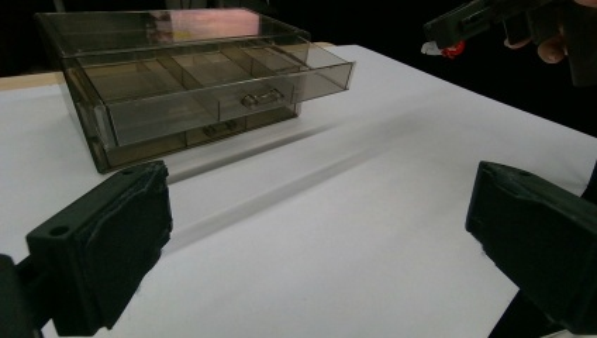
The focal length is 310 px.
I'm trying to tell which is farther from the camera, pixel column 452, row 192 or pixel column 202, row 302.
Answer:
Pixel column 452, row 192
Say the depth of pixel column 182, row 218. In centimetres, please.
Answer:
Around 24.4 cm
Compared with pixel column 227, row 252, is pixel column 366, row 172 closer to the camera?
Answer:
No
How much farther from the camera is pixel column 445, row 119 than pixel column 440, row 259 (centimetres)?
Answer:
Around 21.6 cm
